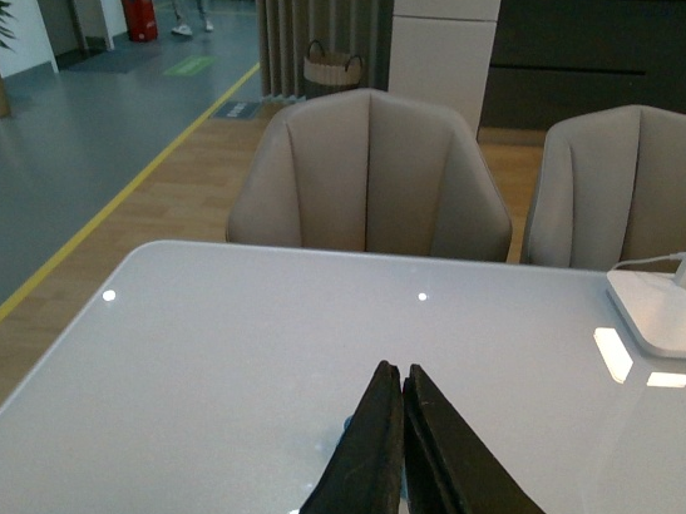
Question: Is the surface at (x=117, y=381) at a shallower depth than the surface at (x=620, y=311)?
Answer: Yes

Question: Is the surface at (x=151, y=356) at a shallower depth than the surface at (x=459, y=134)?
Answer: Yes

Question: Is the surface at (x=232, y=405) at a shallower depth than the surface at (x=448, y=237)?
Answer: Yes

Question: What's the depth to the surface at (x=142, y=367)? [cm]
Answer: 56.7 cm

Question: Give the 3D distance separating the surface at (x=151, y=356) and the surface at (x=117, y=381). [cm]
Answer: 4.8 cm

